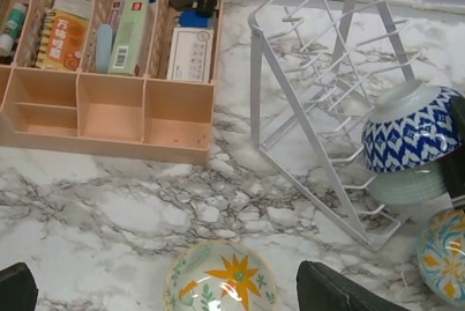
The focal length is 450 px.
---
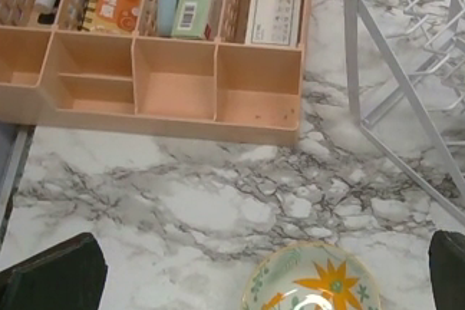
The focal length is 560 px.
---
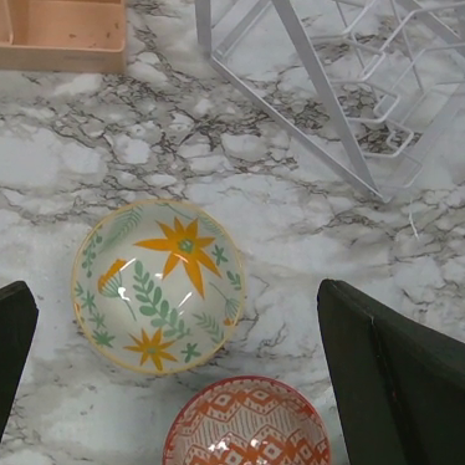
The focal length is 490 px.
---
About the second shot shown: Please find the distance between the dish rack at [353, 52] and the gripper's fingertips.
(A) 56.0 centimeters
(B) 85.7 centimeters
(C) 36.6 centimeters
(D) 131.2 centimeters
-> C
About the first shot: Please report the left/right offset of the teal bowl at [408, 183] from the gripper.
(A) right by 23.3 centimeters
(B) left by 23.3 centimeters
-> A
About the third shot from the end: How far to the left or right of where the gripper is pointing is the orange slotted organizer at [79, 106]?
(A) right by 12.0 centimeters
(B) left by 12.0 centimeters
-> B
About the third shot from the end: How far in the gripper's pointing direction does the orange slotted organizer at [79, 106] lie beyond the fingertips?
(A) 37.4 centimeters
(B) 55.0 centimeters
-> A
